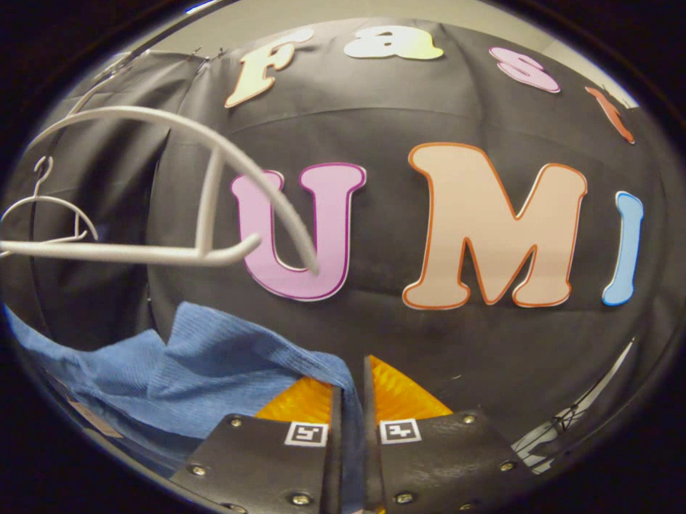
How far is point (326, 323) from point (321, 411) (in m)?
0.327

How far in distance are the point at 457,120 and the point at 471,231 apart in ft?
0.730

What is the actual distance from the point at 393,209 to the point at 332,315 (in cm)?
22.7

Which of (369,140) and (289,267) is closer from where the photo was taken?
(369,140)

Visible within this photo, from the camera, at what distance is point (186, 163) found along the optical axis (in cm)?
45.3

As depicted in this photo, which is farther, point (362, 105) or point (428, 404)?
point (362, 105)

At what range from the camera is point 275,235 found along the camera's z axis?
420 mm

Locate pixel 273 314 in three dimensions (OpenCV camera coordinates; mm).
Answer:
(-136, 126, 425)

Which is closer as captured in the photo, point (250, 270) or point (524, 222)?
point (524, 222)

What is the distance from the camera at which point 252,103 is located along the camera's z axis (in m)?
0.417

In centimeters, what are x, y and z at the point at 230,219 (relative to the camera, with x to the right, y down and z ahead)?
(-23.8, -9.1, 44.2)

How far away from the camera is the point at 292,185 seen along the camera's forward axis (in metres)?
0.392

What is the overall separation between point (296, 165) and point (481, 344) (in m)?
0.492

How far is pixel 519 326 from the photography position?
30.5 centimetres

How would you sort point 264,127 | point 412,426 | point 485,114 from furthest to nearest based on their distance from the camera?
1. point 264,127
2. point 485,114
3. point 412,426

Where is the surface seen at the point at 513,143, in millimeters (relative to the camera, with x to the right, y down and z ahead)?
(286, -223, 267)

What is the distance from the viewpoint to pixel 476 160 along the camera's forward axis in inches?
10.73

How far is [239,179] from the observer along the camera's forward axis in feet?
1.404

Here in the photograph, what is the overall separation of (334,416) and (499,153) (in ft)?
1.394

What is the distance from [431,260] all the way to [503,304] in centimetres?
16.0

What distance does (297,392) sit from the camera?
9.4cm

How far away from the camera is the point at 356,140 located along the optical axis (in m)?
0.347

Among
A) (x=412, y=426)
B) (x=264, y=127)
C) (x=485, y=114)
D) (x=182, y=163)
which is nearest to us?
(x=412, y=426)
